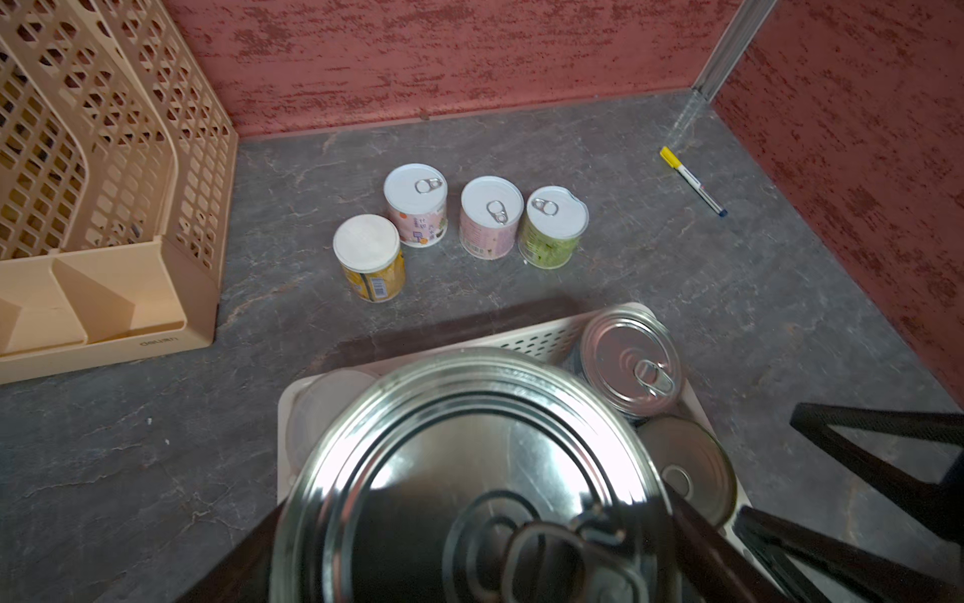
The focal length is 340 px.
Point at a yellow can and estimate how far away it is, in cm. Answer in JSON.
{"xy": [366, 243], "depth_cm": 34.9}
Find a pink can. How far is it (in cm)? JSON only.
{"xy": [493, 204], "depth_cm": 40.6}
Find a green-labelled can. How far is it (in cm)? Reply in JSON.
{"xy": [557, 214], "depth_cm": 40.6}
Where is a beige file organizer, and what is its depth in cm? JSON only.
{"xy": [118, 139], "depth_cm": 38.3}
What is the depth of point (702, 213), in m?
0.509
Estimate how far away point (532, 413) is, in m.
0.079
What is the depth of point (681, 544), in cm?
7.2
